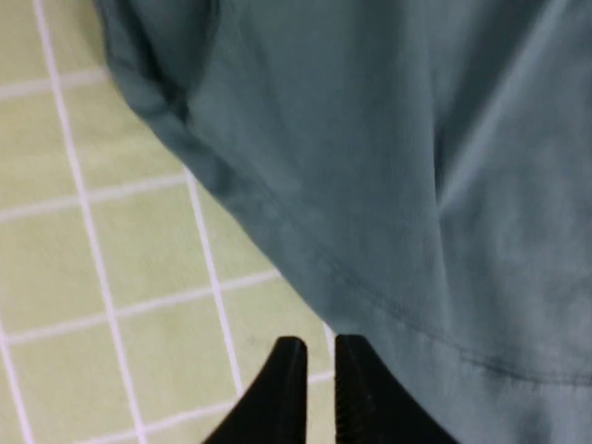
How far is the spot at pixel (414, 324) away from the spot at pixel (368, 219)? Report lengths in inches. 1.7 inches
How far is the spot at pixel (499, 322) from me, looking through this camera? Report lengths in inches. 8.8 inches
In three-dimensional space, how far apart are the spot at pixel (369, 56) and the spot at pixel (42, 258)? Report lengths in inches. 5.5 inches
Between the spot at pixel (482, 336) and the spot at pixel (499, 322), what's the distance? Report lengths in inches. 0.3 inches
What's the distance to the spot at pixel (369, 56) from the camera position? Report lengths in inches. 8.4 inches
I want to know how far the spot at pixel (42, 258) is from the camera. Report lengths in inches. 7.8 inches
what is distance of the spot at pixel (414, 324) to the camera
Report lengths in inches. 8.1 inches
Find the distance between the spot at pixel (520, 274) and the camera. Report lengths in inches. 8.9 inches
